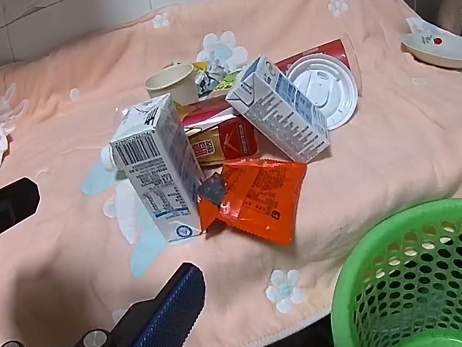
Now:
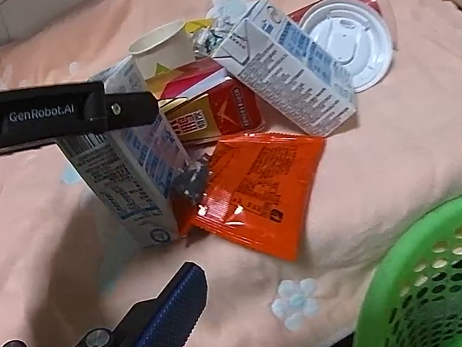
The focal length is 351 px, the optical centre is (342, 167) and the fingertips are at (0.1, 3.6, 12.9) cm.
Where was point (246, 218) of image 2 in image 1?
[254, 216]
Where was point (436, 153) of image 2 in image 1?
[389, 177]
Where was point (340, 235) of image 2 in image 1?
[319, 233]
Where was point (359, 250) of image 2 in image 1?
[333, 246]
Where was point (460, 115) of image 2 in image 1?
[409, 150]
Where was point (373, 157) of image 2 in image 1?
[342, 179]
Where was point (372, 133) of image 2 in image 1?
[341, 162]
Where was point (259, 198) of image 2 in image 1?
[263, 203]
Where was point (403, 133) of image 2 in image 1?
[365, 162]
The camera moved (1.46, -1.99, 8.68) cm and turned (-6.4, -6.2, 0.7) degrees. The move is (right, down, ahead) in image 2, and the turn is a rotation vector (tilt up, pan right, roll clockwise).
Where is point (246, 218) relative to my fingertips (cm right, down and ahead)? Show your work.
In image 1: (254, 216)
Lens distortion: small
With the camera's turn undone = (254, 216) rotated by (6.4, 6.2, -0.7) degrees = (294, 177)
Parallax in x = 294 - 246 = 48 px
Pixels from centre = 294 - 342 = -48 px
Depth = (focal length * move right - pixels from centre * move ahead) / parallax = (351 * 1.46 - (-48) * 8.68) / 48 = (512.46 - (-416.64)) / 48 = 929.1 / 48 = 19.4 cm
Right of the camera ~ -5.5 cm
Down from the camera ~ 2.9 cm
From the fingertips = (right, down, depth) - fingertips = (-5.5, 2.9, 19.4) - (0.1, 3.6, 12.9) = (-5.6, -0.7, 6.5) cm
If I closed now, would that point be between the fingertips? no
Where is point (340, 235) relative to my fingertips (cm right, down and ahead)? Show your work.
In image 1: (319, 233)
Lens distortion: small
With the camera's turn undone = (319, 233) rotated by (6.4, 6.2, -0.7) degrees = (358, 193)
Parallax in y = 193 - 235 = -42 px
Pixels from centre = 193 - 167 = 26 px
Depth = (focal length * move down - pixels from centre * move ahead) / parallax = (351 * (-1.99) - 26 * 8.68) / (-42) = (-698.49 - 225.68) / (-42) = -924.17 / (-42) = 22.0 cm
Right of the camera = (x - centre x) * depth / focal length = (340 - 342) * 22.0 / 351 = -0.1 cm
Down from the camera = (y - centre y) * depth / focal length = (235 - 167) * 22.0 / 351 = 4.3 cm
From the fingertips = (right, down, depth) - fingertips = (-0.1, 4.3, 22.0) - (0.1, 3.6, 12.9) = (-0.2, 0.7, 9.1) cm
If I closed now, would that point be between the fingertips? no
